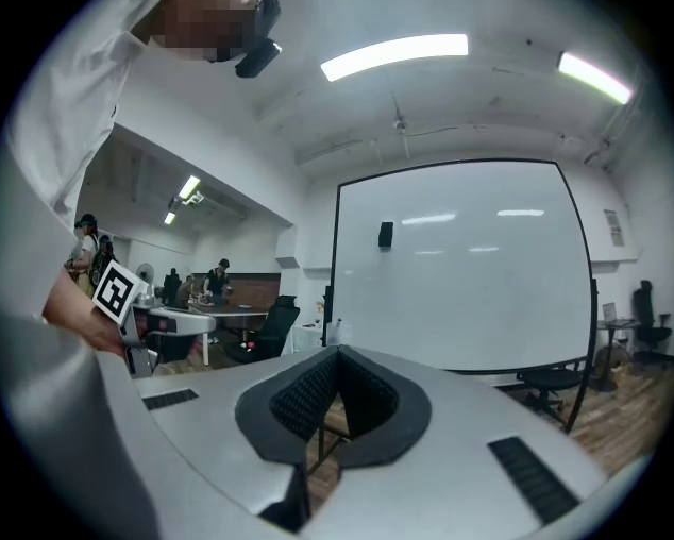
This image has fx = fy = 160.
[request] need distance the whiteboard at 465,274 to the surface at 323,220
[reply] about 2.20 m
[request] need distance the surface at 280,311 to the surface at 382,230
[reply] about 1.79 m
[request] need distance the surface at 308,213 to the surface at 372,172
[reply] about 1.22 m
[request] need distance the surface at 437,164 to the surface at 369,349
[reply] about 0.91 m
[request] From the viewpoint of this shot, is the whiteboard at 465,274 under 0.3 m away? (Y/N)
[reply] N
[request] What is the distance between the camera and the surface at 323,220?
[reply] about 2.44 m
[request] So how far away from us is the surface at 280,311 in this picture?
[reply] about 2.00 m
